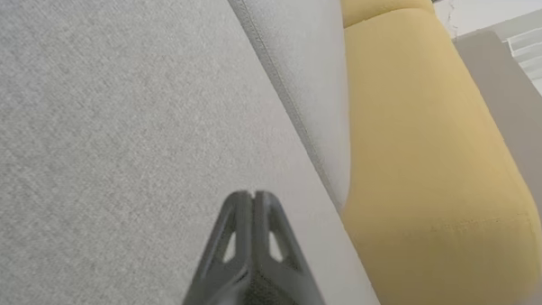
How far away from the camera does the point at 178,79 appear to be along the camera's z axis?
10.79 inches

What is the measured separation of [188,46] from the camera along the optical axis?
0.30m

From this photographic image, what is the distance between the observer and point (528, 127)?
1.37 m

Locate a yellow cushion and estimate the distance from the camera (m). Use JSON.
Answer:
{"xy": [430, 184], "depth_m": 0.902}

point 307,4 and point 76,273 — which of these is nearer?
point 76,273

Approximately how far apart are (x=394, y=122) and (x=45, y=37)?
3.332 feet

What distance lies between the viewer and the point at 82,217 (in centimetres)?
17.7

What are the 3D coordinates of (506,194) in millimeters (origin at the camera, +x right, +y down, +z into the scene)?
(442, 79, 841)

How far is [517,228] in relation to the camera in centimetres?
81.8

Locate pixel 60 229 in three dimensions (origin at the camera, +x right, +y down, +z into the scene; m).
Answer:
(-0.082, 0.030, 0.167)

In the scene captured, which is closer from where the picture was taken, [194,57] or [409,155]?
[194,57]

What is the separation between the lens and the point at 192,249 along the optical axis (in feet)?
0.78

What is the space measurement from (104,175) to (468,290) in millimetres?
886

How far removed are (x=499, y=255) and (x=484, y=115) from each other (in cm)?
39.2

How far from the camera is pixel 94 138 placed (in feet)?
0.63

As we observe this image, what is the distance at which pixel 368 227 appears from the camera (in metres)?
0.89

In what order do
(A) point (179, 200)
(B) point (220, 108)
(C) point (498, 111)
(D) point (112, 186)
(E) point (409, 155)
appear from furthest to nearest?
(C) point (498, 111) > (E) point (409, 155) > (B) point (220, 108) > (A) point (179, 200) > (D) point (112, 186)

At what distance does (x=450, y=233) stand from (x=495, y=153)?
0.23m
